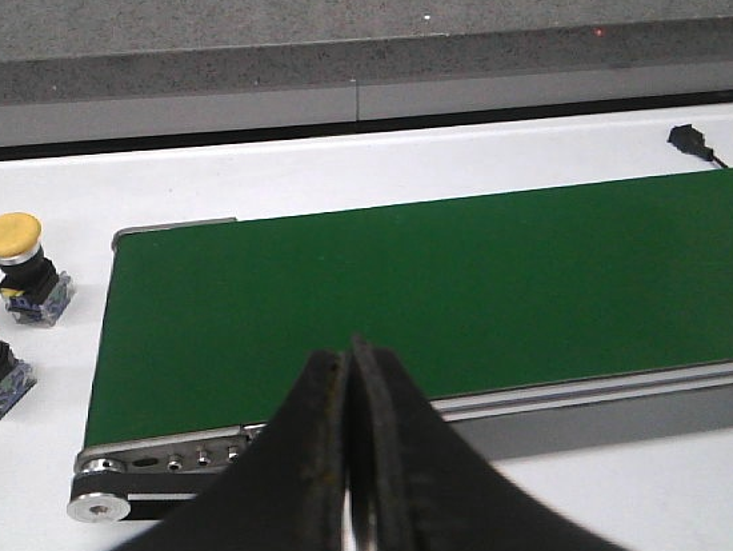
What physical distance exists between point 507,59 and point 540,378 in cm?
33.8

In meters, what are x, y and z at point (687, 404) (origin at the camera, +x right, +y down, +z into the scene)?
(0.178, 0.071, 0.376)

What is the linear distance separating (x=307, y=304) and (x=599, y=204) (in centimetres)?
20.7

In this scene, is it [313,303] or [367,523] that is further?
[313,303]

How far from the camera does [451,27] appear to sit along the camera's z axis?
553 millimetres

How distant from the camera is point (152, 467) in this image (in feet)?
1.049

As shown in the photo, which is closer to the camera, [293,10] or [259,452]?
[259,452]

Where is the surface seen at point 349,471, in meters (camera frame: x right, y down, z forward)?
(-0.003, 0.033, 0.113)

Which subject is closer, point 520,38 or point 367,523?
point 367,523

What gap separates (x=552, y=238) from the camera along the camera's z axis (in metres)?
0.415

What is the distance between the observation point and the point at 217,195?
54.9 cm

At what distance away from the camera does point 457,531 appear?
66 mm

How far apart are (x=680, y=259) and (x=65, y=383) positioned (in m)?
0.390

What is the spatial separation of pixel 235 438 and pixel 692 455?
0.857 feet

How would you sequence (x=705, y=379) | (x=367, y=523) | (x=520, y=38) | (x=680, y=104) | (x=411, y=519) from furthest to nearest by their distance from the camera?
(x=680, y=104) → (x=520, y=38) → (x=705, y=379) → (x=367, y=523) → (x=411, y=519)

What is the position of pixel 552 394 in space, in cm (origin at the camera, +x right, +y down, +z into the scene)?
(9.6, 6.1, 34.6)

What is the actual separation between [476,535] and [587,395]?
12.10 inches

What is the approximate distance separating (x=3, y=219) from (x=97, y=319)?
0.091m

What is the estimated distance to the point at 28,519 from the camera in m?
0.361

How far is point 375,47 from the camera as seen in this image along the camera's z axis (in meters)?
0.549

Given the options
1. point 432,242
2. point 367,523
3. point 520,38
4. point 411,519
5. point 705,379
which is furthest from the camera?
point 520,38

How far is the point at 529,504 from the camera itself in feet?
0.236

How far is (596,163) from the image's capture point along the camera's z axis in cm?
58.0
